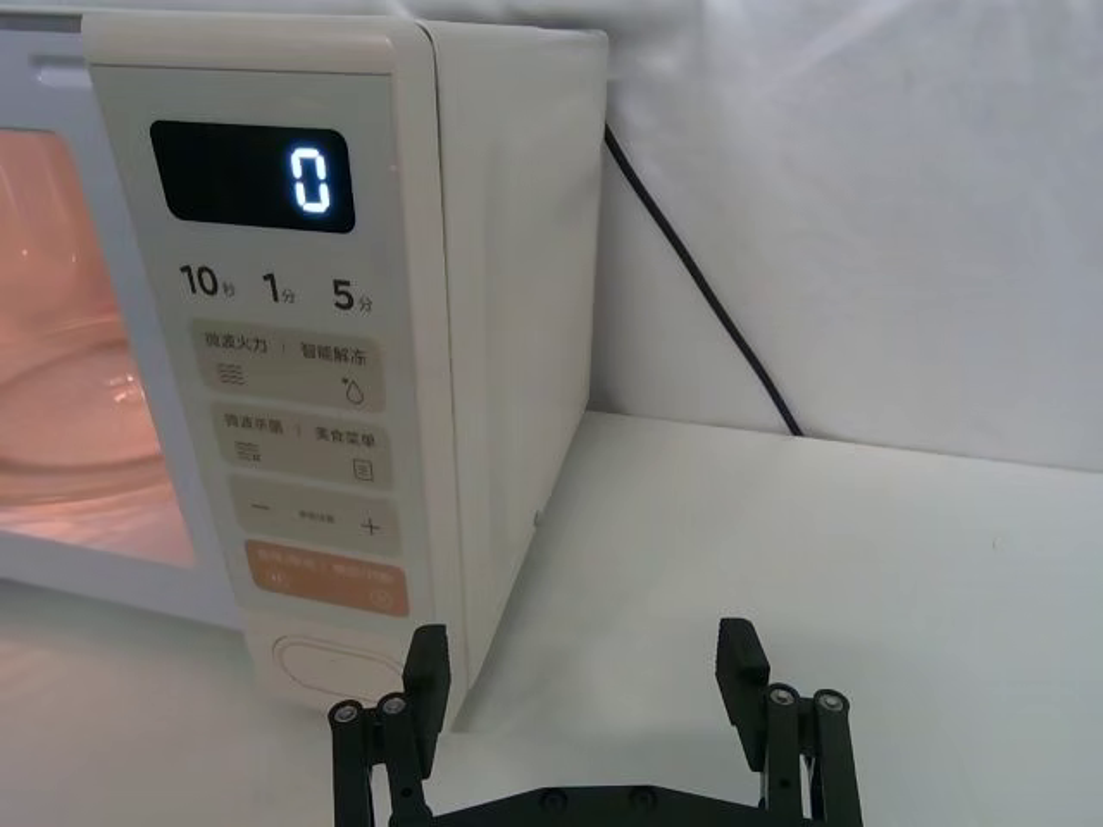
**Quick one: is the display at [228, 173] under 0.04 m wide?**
Yes.

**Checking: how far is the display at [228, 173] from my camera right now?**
Approx. 16.6 cm.

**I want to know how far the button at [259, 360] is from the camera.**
Approx. 19.2 cm.

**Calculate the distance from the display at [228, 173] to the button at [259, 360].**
Approx. 5.1 cm.

